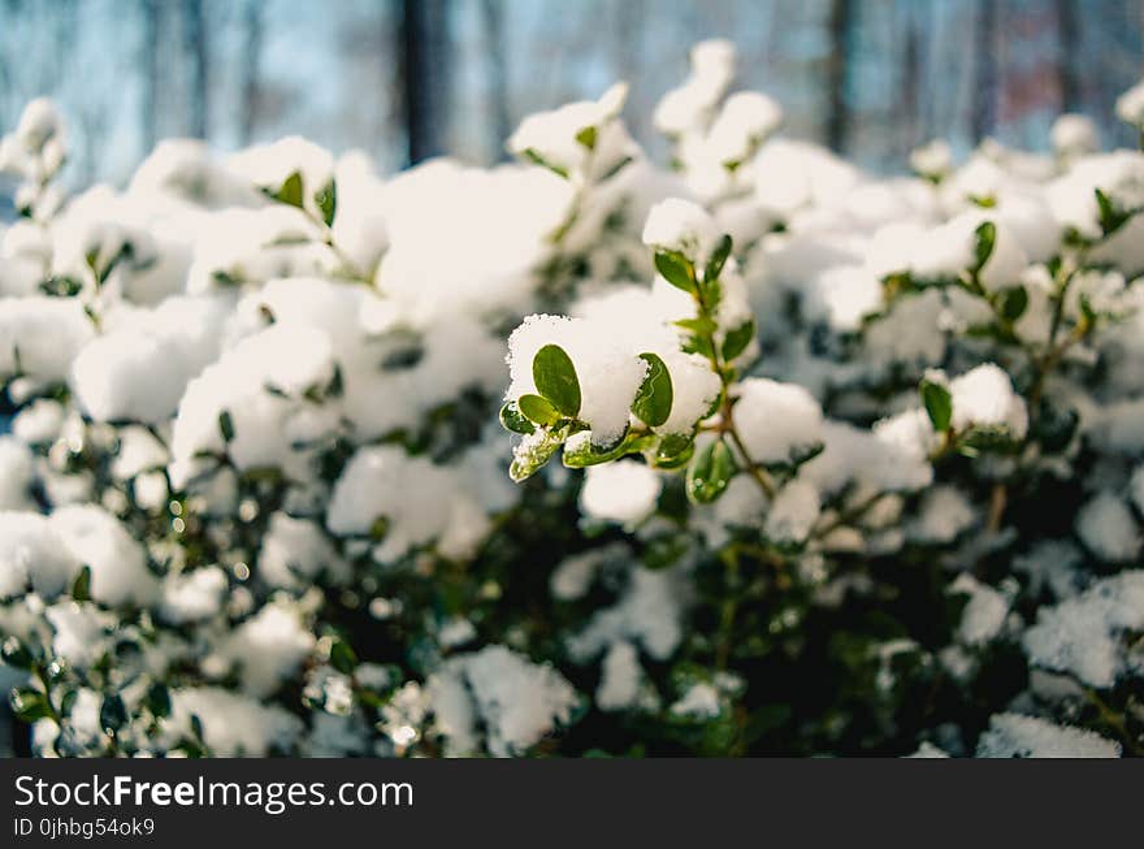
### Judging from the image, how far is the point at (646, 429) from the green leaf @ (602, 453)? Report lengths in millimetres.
19 millimetres.

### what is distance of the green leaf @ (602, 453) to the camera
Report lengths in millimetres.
269 millimetres.

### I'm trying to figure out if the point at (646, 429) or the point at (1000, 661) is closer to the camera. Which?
The point at (646, 429).

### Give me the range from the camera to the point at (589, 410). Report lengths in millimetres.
269 millimetres.

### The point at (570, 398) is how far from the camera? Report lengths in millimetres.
268 millimetres.

